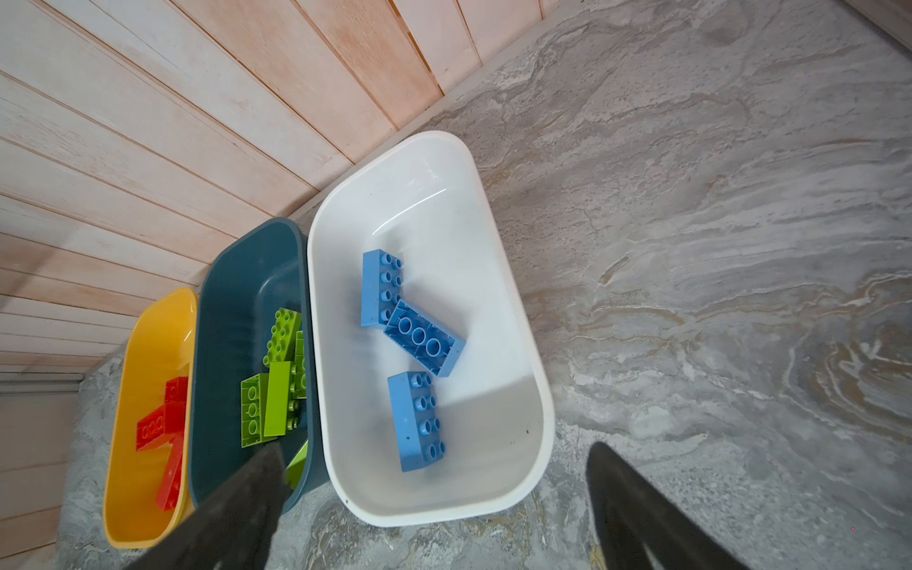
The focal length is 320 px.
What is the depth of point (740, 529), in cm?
17.2
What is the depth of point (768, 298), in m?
0.19
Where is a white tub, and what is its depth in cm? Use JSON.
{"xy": [410, 206], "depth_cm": 31.5}
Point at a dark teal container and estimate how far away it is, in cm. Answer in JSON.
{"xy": [254, 281], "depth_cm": 39.0}
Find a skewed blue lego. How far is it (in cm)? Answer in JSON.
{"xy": [422, 448], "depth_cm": 23.1}
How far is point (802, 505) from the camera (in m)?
0.16
